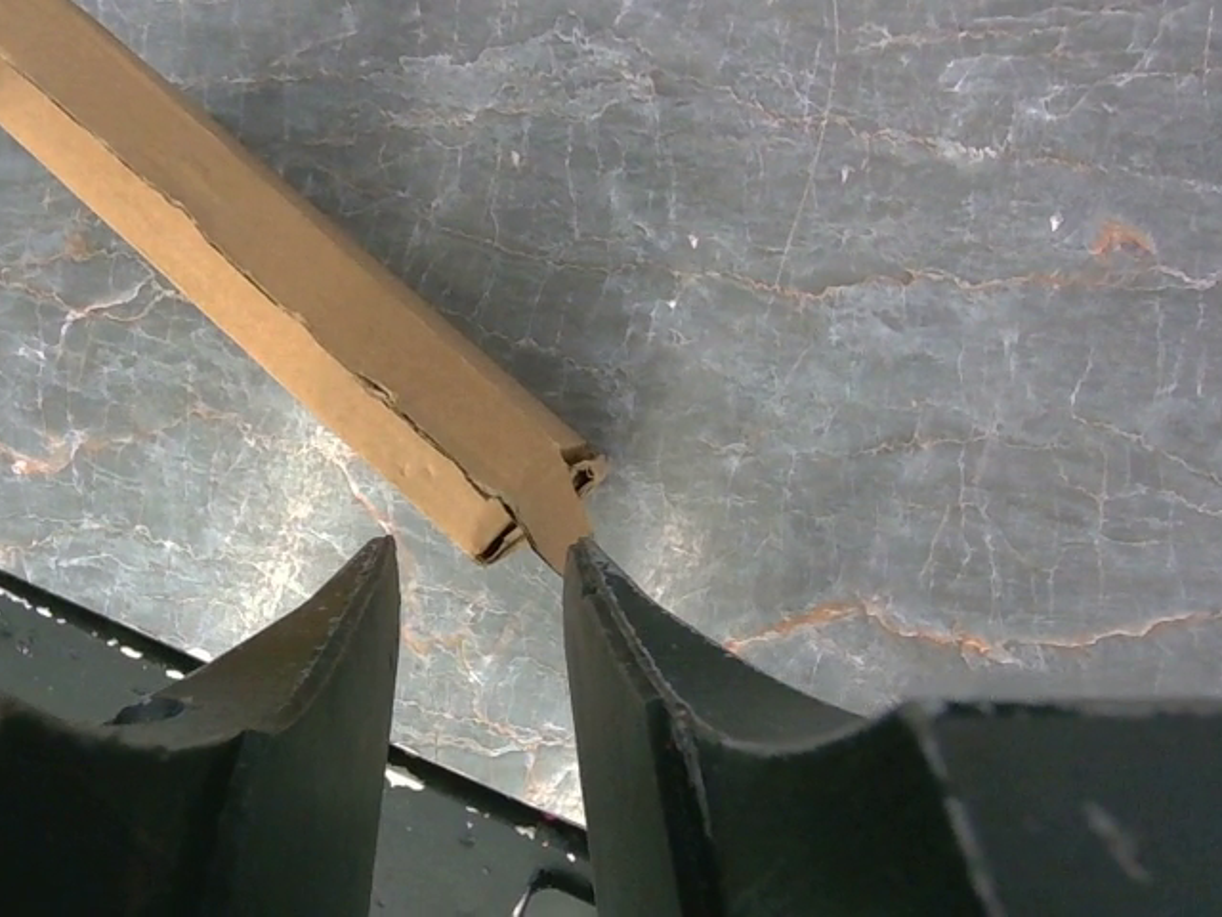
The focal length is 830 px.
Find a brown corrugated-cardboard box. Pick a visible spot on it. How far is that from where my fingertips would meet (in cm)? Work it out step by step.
Where the fingertips would meet: pixel (479, 554), depth ≈ 15.0 cm
Brown corrugated-cardboard box: pixel (495, 469), depth ≈ 17.1 cm
Ahead = object depth − fingertip depth = 17.1 − 15.0 = 2.1 cm
Right of the fingertips ≈ 0.3 cm
Down from the fingertips ≈ -1.5 cm
Straight-line distance = √(ahead² + right² + down²) = √(2.1² + 0.3² + (-1.5)²) = 2.6 cm
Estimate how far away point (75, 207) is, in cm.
33.3
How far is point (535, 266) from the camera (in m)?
0.308
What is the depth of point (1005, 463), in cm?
28.6
